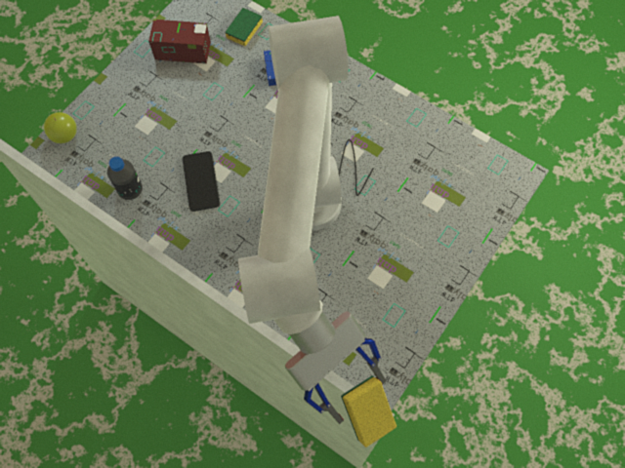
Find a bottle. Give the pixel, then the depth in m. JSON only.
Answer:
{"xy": [124, 178], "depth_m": 1.552}

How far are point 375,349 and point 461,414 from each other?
1165 millimetres

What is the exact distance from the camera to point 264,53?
175.9cm

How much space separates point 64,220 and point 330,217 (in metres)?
0.708

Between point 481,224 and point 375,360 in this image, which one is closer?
point 375,360

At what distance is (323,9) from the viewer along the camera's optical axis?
114.30 inches

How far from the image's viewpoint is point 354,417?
4.030ft

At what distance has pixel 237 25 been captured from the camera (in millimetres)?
1798

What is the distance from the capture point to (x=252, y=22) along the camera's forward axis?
5.912 feet

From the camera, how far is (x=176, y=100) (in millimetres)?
1740

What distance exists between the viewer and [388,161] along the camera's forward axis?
1.671 m

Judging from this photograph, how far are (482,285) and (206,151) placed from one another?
3.889ft

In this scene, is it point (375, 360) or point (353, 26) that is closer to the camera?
point (375, 360)

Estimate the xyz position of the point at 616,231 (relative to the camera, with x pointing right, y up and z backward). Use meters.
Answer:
(1.074, 0.009, -2.508)

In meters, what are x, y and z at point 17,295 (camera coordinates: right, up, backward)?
(-1.008, -0.212, -2.425)

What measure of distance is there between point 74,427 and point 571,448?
5.134 feet

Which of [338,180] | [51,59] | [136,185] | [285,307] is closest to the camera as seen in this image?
[285,307]

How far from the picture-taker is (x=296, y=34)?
1099 millimetres
